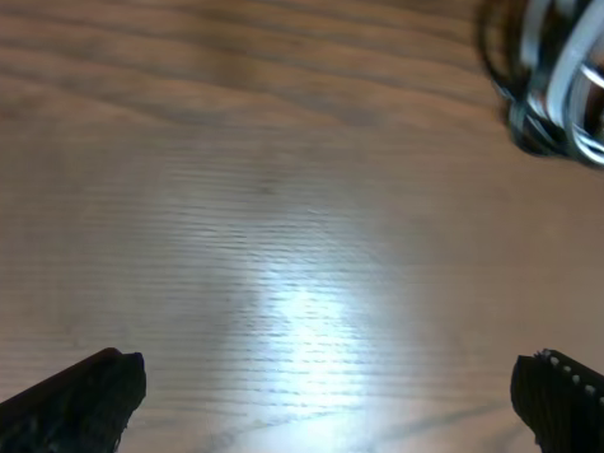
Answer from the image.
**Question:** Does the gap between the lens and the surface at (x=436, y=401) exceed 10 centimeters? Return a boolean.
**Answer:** True

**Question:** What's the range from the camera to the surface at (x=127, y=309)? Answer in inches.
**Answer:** 9.3 inches.

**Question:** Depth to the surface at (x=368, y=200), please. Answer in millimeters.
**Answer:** 220 millimeters.

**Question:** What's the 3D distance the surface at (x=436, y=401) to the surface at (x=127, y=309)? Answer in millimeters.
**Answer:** 201 millimeters.

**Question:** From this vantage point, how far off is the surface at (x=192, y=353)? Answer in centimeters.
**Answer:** 24.6 centimeters.

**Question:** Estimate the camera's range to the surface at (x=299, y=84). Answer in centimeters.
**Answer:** 20.0 centimeters.

